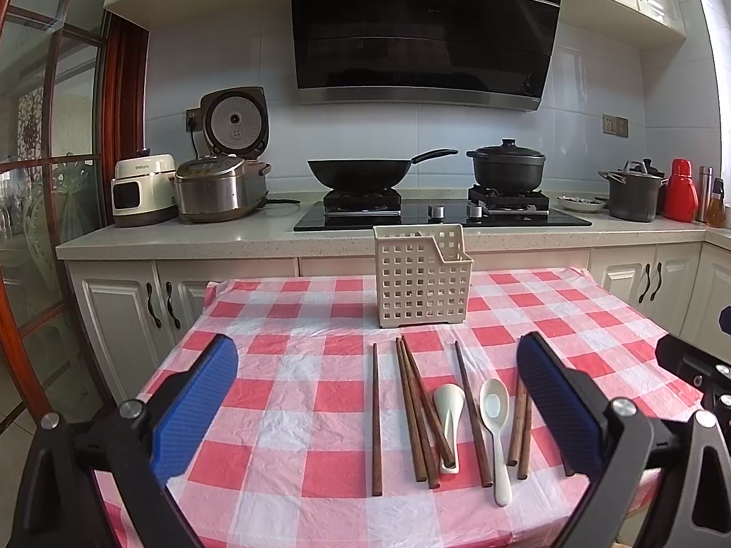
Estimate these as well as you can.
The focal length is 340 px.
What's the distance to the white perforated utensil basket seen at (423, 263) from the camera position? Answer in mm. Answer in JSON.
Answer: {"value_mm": 507}
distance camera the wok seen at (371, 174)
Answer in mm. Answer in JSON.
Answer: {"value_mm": 914}
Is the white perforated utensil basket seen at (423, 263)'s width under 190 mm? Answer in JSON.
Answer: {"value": true}
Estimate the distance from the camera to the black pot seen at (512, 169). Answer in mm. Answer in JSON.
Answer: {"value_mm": 931}
